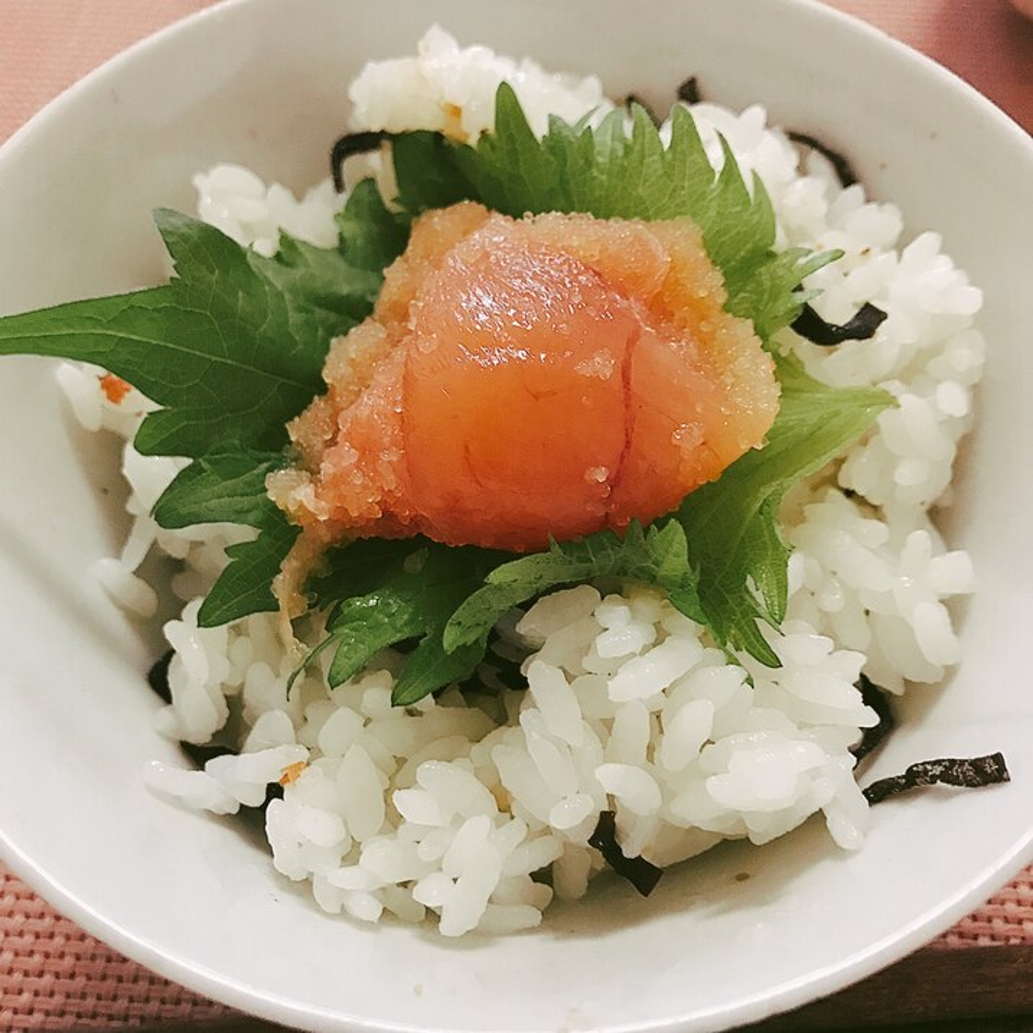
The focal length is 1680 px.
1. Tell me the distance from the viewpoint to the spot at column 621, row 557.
17 cm
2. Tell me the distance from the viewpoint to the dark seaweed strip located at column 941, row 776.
16 cm
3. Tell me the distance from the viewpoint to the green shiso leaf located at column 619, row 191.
19 cm
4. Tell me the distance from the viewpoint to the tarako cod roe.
16 cm
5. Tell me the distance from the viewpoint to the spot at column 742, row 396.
17 cm
